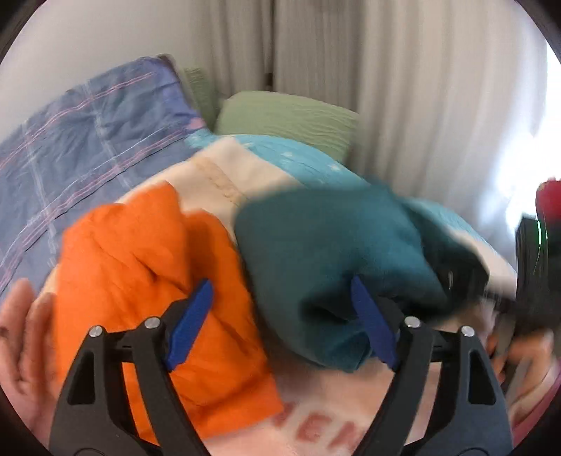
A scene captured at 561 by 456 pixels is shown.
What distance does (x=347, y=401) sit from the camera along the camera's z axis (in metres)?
0.134

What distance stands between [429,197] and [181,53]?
1352 mm

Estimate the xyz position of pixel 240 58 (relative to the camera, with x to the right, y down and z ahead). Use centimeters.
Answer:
(-18.4, -75.5, 76.8)

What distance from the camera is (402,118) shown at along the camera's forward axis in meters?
0.605

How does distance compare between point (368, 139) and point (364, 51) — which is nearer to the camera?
point (364, 51)

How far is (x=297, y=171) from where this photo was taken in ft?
1.518

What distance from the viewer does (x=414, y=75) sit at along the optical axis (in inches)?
18.65

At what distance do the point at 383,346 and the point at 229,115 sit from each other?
2.920 feet

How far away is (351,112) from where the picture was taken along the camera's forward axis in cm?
54.6

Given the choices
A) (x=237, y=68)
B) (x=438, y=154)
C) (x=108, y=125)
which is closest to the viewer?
(x=108, y=125)

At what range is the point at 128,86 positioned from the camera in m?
0.518

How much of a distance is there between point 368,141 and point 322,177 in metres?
0.442

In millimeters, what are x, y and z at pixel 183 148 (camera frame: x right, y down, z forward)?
(-320, -246, 630)

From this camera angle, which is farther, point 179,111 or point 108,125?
point 179,111

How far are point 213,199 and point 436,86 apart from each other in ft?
2.430

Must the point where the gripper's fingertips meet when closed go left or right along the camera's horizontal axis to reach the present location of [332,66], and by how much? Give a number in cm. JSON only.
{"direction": "right", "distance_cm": 18.0}

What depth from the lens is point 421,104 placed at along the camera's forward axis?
0.526m

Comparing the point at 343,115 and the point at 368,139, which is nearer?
the point at 343,115

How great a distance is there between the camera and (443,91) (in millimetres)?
444

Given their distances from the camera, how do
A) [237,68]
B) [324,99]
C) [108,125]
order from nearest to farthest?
[108,125] → [324,99] → [237,68]

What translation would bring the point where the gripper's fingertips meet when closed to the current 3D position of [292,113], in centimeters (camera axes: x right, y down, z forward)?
(3.7, -38.2, 49.1)

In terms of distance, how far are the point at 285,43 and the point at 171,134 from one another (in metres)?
0.553

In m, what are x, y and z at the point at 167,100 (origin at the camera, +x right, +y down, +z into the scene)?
(-0.412, -0.446, 0.615)

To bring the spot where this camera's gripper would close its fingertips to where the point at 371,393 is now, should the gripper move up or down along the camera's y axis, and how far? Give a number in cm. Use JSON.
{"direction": "down", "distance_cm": 11.8}

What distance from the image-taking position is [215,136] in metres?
0.698

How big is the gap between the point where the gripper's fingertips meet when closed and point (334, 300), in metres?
0.036

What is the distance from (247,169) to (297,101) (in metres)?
0.375
